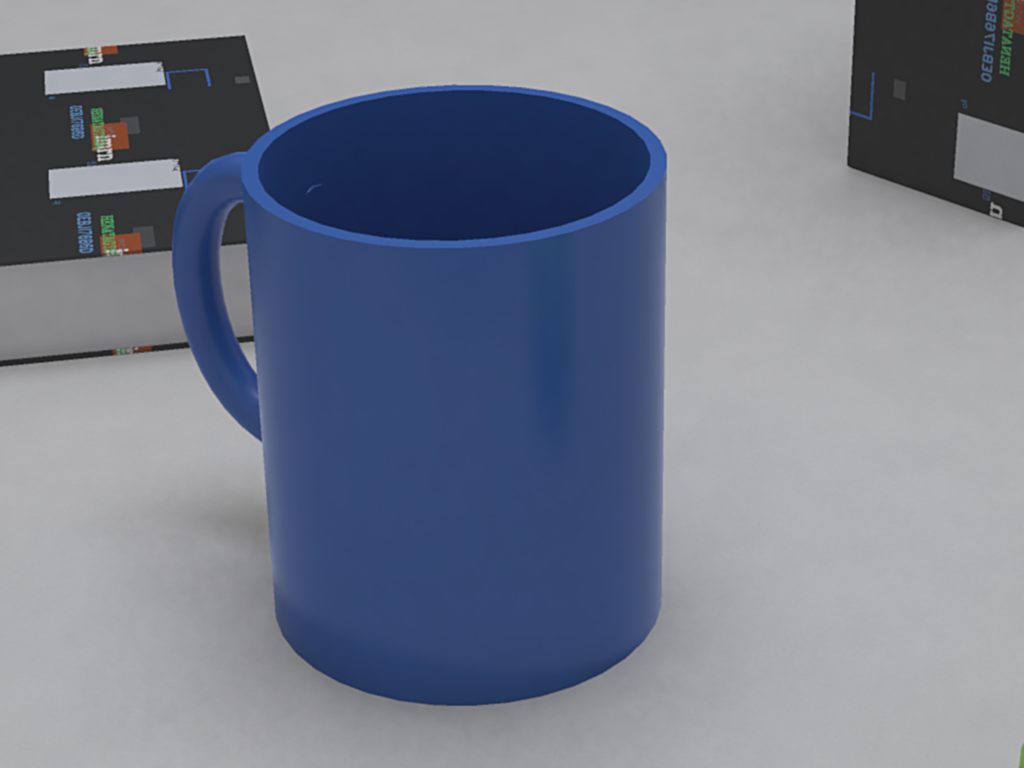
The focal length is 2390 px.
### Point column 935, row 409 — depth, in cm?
54.3 centimeters or so.

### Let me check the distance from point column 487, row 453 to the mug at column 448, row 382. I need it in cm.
Somewhere around 1.6 centimeters.

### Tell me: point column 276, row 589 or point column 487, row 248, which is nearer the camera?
Point column 487, row 248, by the look of it.

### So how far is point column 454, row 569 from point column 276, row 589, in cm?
About 5.0 centimeters.

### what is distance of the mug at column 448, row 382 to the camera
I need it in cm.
Maybe 41.3 centimeters.

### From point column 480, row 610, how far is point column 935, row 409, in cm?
Around 15.3 centimeters, point to point.

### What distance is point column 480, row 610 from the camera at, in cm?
I'd estimate 43.5 centimeters.

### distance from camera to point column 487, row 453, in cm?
That's 42.0 centimeters.

